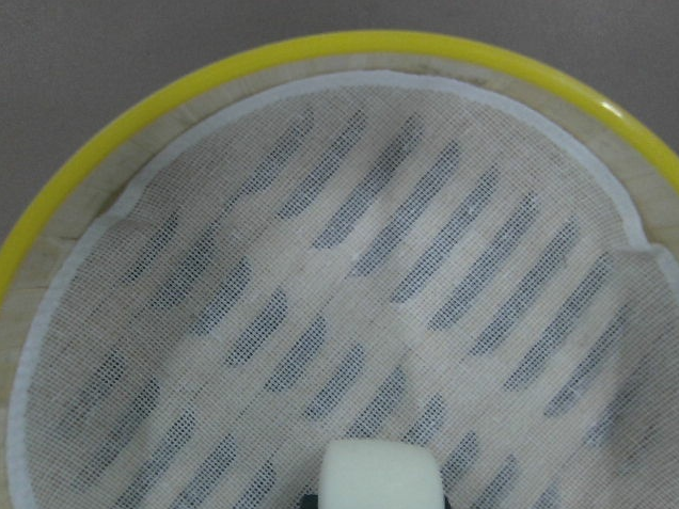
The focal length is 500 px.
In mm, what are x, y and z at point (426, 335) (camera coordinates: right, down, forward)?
(32, 30, 183)

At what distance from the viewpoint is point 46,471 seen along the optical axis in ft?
0.54

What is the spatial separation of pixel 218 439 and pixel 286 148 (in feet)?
0.35

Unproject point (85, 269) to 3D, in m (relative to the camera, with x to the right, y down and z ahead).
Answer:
(-0.087, 0.005, 0.170)

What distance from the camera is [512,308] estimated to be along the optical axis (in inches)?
7.24

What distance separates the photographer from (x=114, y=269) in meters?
0.17

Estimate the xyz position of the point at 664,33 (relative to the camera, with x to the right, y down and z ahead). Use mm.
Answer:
(131, -89, 199)

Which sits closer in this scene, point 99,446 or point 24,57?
point 99,446

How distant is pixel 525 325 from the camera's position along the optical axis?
0.18 metres

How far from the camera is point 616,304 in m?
0.18

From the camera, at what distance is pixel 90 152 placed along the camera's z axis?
16.6cm

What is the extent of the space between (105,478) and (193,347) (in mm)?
52

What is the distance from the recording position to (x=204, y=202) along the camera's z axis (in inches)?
6.97

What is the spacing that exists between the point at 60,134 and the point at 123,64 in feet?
0.12

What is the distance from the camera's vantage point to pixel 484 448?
18.1 cm

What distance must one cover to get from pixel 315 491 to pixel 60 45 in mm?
197

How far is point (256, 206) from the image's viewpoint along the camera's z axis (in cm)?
17.8

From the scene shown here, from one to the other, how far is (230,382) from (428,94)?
12.8 cm

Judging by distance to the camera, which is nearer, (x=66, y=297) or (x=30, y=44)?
(x=66, y=297)

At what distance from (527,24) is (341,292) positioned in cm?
12.9

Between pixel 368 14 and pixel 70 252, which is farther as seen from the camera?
pixel 368 14
